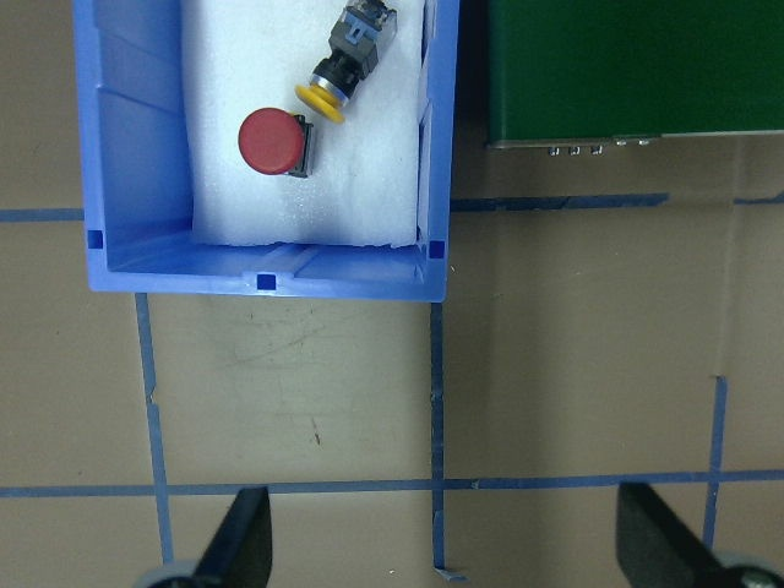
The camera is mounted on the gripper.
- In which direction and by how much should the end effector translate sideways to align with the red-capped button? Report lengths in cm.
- left: 8.6cm
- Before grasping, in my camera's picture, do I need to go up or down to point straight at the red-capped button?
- up
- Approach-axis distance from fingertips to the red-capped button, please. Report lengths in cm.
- 18.6cm
